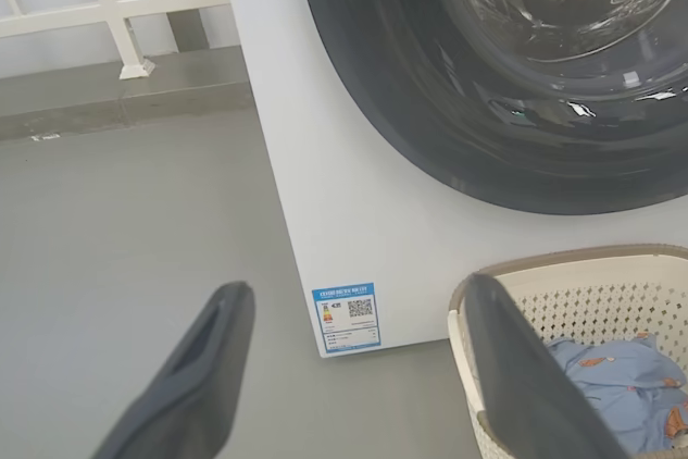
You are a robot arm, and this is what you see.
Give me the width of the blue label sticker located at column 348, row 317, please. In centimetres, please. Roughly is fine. 7 centimeters.
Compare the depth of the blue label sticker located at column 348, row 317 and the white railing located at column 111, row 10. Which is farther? The white railing.
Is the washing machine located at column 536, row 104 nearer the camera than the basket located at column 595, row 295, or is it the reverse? The washing machine.
